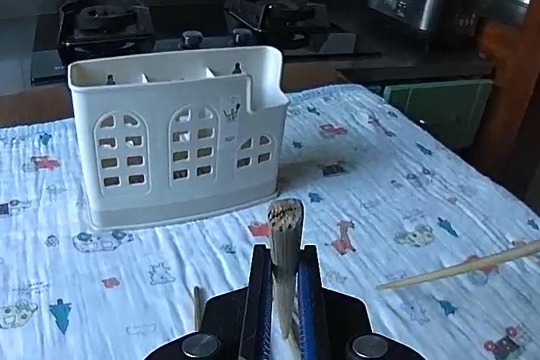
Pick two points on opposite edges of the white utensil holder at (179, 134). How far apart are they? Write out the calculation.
True size: about 15.6 cm
Edge pixels: (173, 51), (192, 218)
Apparent size = sqrt((192 - 173)^2 + (218 - 51)^2) = 168 px
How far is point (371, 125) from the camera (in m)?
0.63
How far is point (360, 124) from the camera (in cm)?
62.6
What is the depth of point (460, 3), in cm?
106.2
